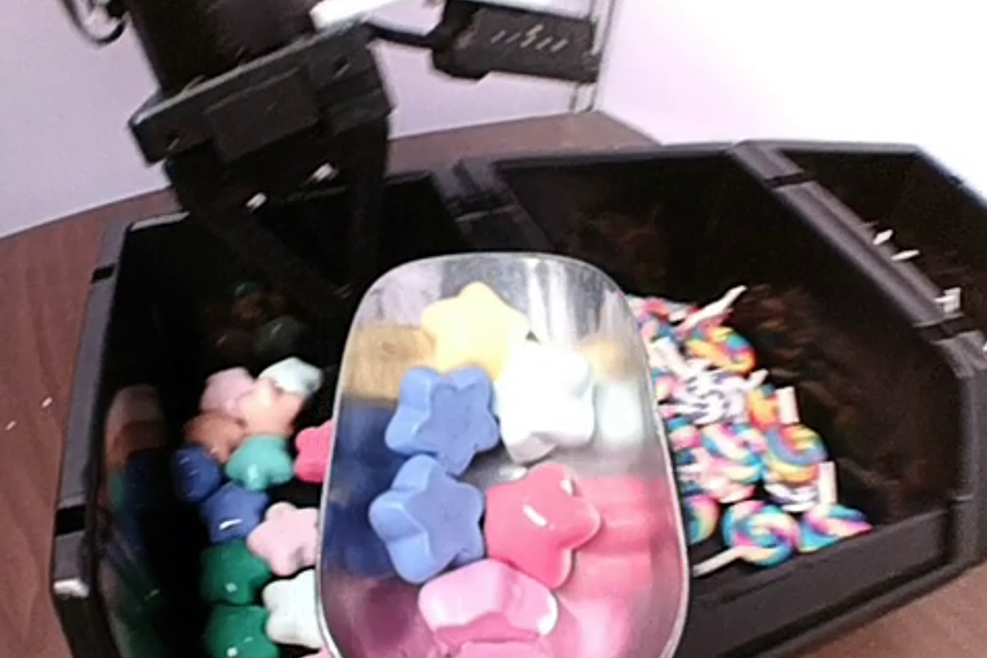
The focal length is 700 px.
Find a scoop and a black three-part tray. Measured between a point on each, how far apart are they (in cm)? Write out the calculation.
Scoop: at (613, 632), depth ≈ 10.8 cm
Black three-part tray: at (851, 243), depth ≈ 21.2 cm
Gap in the image plane ≈ 13.6 cm
Depth gap = 21.2 - 10.8 = 10.4 cm
Straight-line distance = √(gap in the image plane² + depth gap²) = √(13.6² + 10.4²) = 17.1 cm
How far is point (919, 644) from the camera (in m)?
0.27
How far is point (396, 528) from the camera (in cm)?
11.7
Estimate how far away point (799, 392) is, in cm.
24.5
